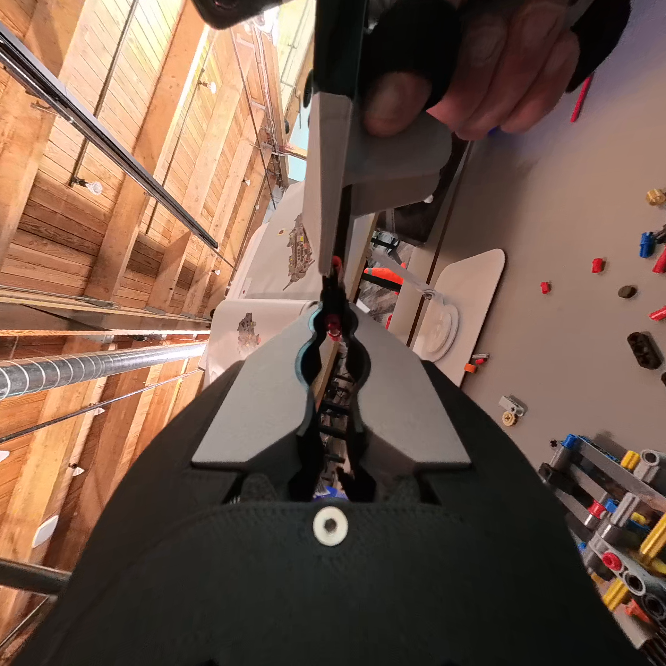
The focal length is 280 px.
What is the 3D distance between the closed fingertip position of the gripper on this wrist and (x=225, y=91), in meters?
6.109

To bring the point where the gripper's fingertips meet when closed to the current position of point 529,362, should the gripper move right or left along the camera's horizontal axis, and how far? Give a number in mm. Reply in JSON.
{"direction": "right", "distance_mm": 168}

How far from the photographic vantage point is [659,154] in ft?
0.622

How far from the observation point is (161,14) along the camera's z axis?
2989 mm

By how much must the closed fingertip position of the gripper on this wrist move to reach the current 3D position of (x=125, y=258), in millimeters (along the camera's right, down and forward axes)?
(-2384, -840, 3062)

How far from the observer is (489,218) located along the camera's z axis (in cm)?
38.3

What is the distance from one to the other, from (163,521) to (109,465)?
5823 millimetres

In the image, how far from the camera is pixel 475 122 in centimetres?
13.7

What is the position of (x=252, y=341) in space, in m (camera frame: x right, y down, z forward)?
(-0.104, 0.011, 0.363)

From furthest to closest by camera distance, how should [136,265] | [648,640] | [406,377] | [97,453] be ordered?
[97,453], [136,265], [648,640], [406,377]

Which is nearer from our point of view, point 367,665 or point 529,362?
point 367,665

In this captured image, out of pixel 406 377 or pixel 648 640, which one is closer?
pixel 406 377

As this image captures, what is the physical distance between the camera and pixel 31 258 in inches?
97.68

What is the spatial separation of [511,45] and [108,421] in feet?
18.440

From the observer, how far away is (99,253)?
10.390ft

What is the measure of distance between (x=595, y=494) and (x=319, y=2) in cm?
25.3

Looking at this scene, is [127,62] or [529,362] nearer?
[529,362]

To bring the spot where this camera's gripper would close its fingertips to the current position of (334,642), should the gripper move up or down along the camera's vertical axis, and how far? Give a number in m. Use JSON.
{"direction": "down", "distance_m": 0.057}

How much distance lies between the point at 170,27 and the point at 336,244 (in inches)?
193.52

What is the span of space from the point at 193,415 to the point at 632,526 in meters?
0.186

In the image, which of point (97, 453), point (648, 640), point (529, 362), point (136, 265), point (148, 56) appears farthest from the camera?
point (97, 453)

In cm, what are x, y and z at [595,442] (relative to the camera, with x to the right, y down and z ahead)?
(16.1, 6.7, 17.1)

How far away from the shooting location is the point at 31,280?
2.543 m

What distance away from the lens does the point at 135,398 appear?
14.317 feet

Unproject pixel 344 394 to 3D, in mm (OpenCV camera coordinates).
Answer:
(192, 994, 4486)

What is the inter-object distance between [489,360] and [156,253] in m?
4.975

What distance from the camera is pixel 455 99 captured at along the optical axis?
0.402 ft
